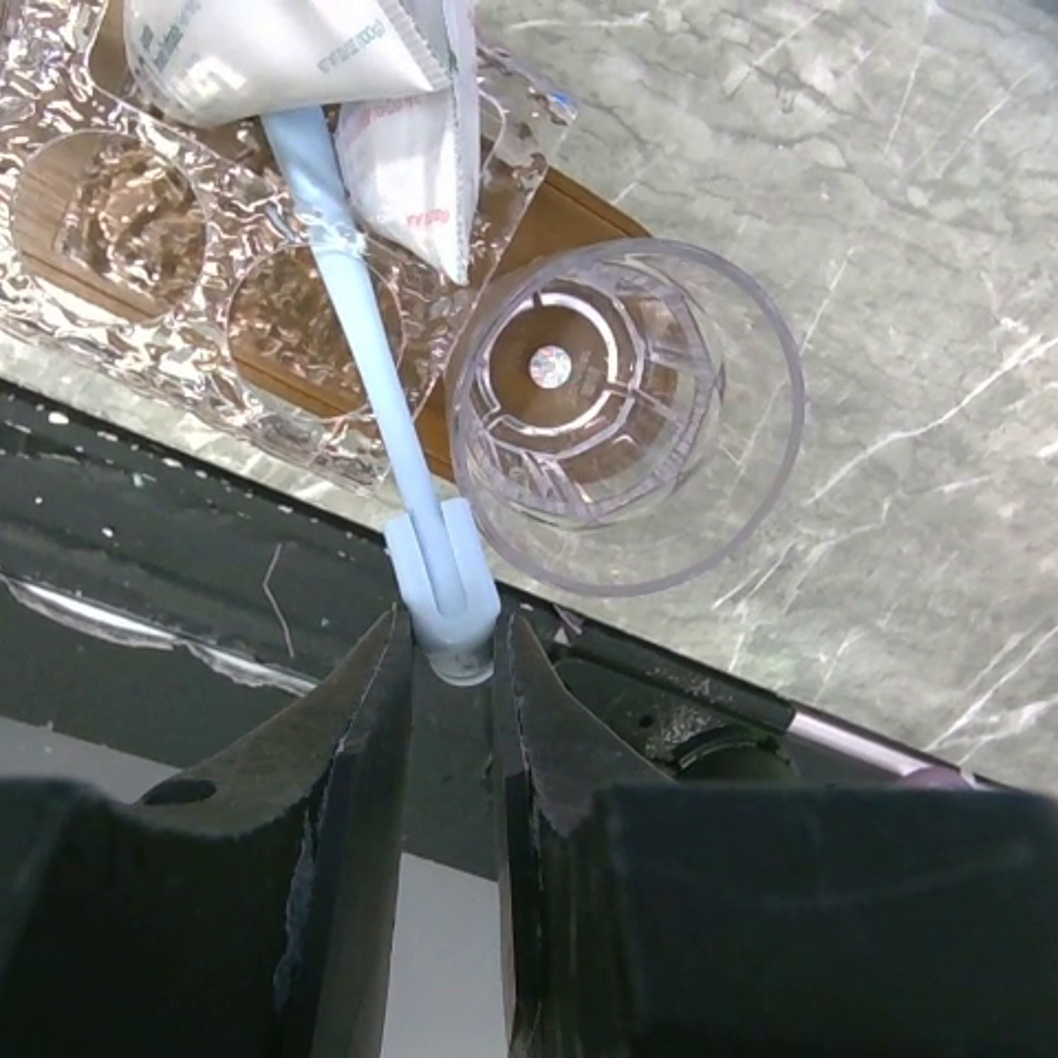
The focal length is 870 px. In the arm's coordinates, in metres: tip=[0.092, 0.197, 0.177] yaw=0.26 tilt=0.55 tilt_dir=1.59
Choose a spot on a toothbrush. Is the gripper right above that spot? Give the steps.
Toothbrush: at (435, 545)
Where the gripper would land: (406, 416)
Error right in the picture: about -0.003 m
Error up in the picture: about 0.015 m, after correcting for the viewing angle (in raw pixels, the point is below the landing spot)
Picture right, in the arm's axes = (cos(yaw), sin(yaw)) = (cos(0.26), sin(0.26)) = (0.966, 0.257)
Picture up, in the arm's axes = (-sin(yaw), cos(yaw)) = (-0.257, 0.966)
Move = error right * picture right + error up * picture up = -0.003 * (0.966, 0.257) + 0.015 * (-0.257, 0.966) = (-0.007, 0.014) m
Target = tip + move = (0.092, 0.197) + (-0.007, 0.014) = (0.085, 0.211) m
Length of the move = sqrt((-0.007)^2 + 0.014^2) = 0.016 m
Lined up (within 0.02 m)? 0.016 < 0.02, so yes
